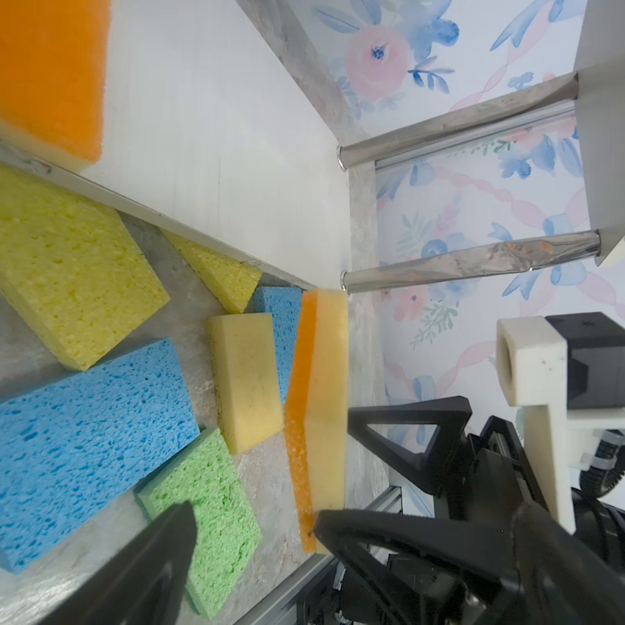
is the bright yellow sponge @ (x=50, y=244) left of the jaws
a) Yes
b) No
=> a
Checking alignment with the green sponge @ (x=200, y=478): does the arm go left or right?
a) right
b) left
=> b
Estimate how much forward motion is left before the fingertips draw level with the bright yellow sponge @ (x=50, y=244).
a) 18.9 centimeters
b) 12.8 centimeters
=> b
What's the distance to the green sponge @ (x=200, y=478) from the camera position?
a) 59.8 centimeters
b) 17.9 centimeters
c) 40.0 centimeters
d) 26.7 centimeters
=> d
camera image wise should i go up or down to be aiming at the bright yellow sponge @ (x=50, y=244)
a) up
b) down
=> a
